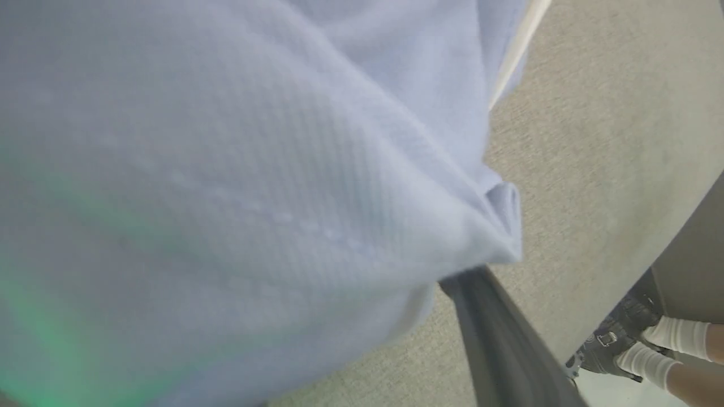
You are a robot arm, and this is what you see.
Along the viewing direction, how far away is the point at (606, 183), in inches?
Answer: approx. 6.8 inches
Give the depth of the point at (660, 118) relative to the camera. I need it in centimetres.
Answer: approx. 19.5 centimetres
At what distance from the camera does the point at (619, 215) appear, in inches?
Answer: approx. 6.9 inches
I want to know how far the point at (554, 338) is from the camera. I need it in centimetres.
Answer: approx. 16.2 centimetres
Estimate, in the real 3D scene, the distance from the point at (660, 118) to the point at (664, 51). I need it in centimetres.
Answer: approx. 5.7 centimetres
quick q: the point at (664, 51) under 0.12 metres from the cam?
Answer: no
